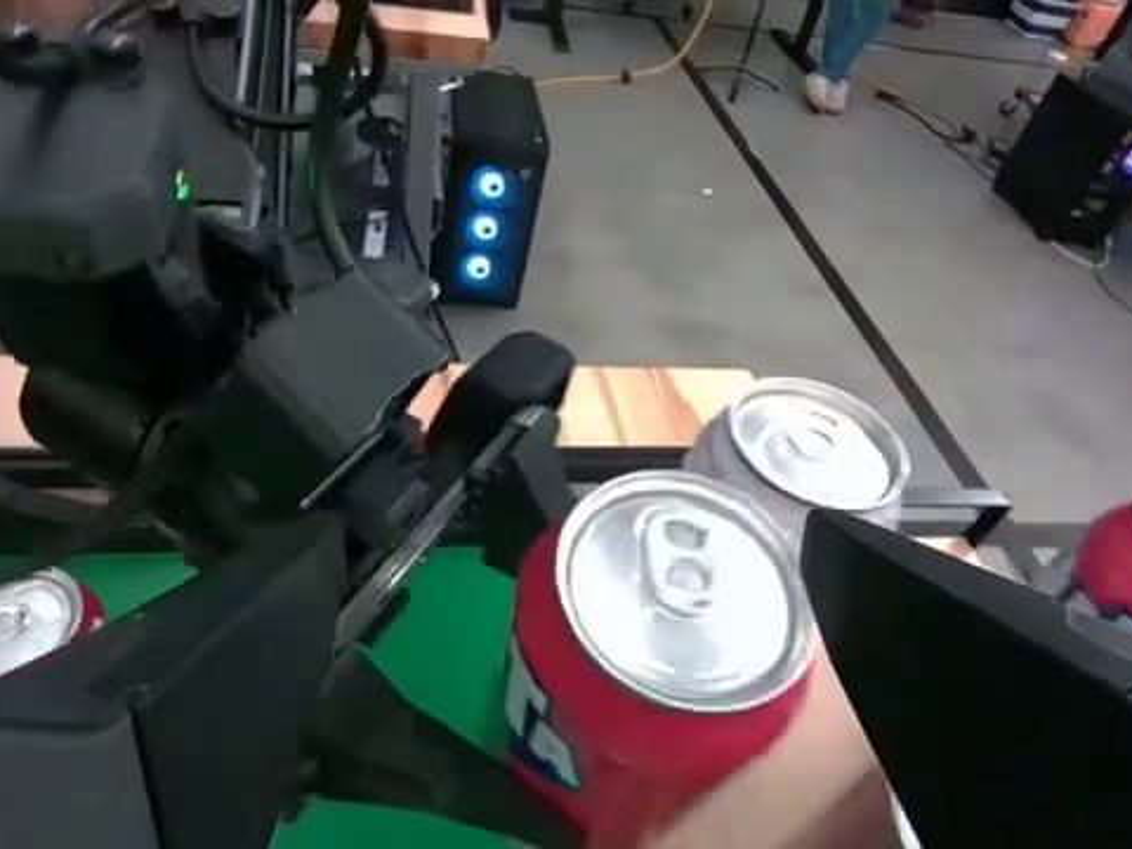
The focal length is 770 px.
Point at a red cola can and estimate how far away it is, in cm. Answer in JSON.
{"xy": [661, 621], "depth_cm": 14.6}
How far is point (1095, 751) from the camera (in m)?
0.060
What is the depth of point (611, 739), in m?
0.145
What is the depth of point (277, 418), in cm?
17.1
